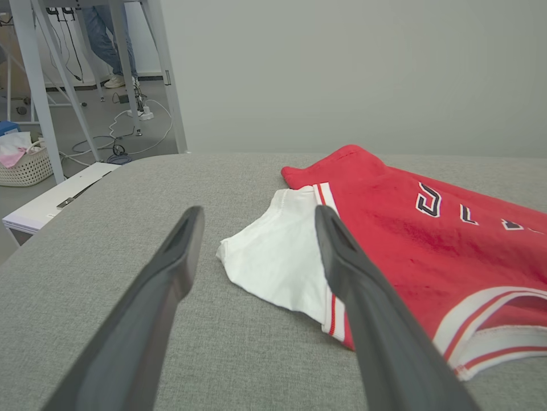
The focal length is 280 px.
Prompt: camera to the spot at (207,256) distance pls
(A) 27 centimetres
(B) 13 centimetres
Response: A

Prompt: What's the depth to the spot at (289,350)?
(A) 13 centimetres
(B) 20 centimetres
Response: B

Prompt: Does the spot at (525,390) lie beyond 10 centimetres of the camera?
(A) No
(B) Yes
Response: B

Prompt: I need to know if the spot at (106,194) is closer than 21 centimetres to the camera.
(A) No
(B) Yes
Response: A

